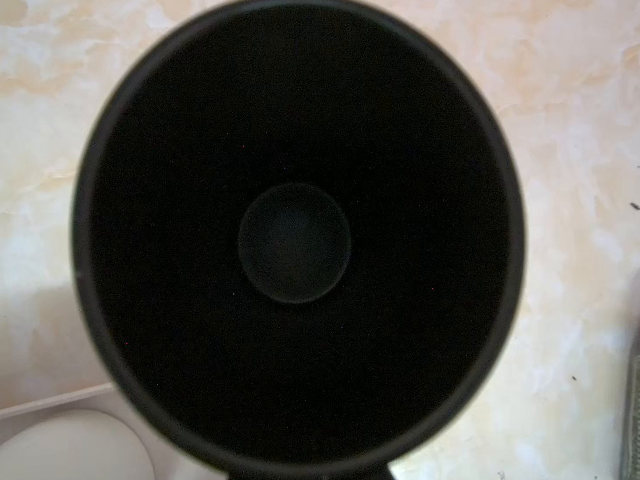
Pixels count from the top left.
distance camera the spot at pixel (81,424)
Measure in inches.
About 5.7 in from the camera.
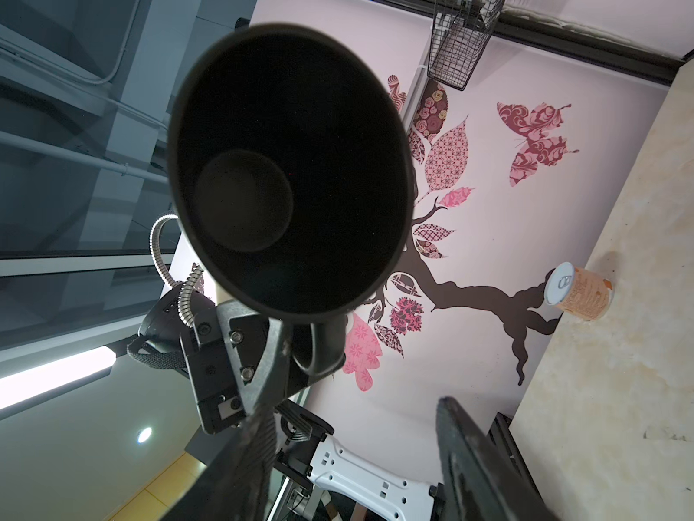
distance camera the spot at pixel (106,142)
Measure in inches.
About 73.9 in from the camera.
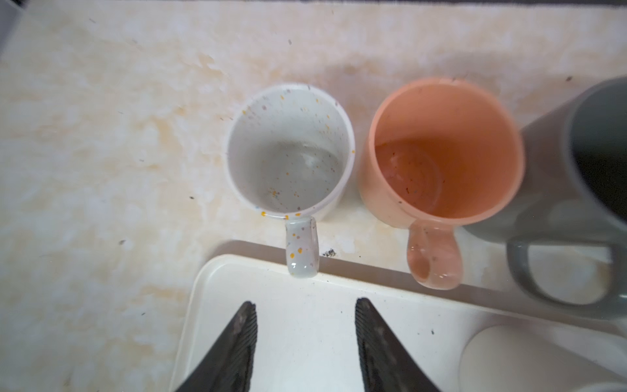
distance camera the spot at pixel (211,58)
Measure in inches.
About 11.3 in from the camera.
